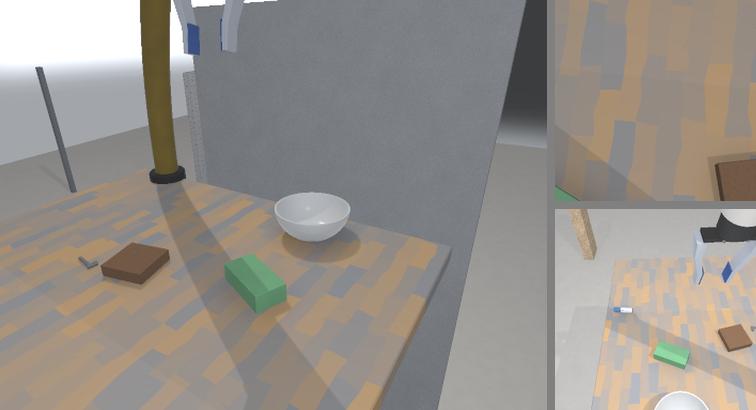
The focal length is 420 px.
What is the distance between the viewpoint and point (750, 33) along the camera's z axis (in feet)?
1.723

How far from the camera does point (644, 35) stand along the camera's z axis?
0.517 meters

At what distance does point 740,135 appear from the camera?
0.492m

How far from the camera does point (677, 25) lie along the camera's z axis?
20.59 inches

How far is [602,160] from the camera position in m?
0.474
